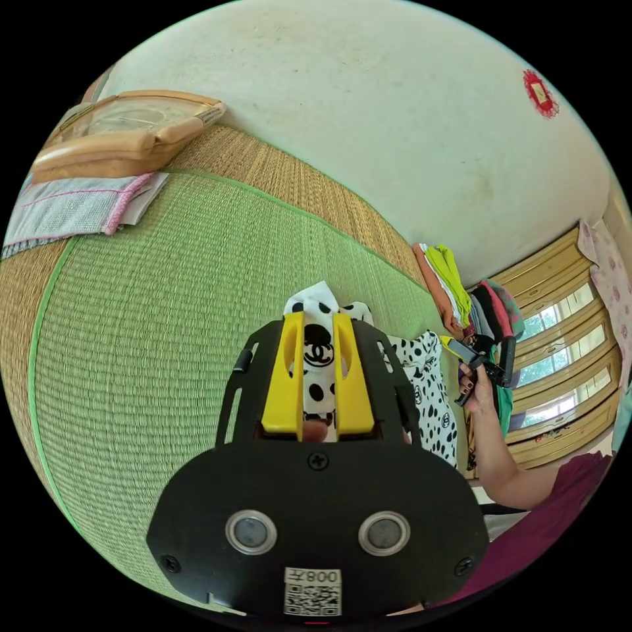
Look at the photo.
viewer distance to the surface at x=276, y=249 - 214 millimeters.
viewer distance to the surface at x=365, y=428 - 61 millimeters.
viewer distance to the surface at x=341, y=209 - 381 millimeters.
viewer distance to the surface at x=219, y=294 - 151 millimeters.
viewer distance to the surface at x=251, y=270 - 182 millimeters.
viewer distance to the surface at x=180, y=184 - 148 millimeters.
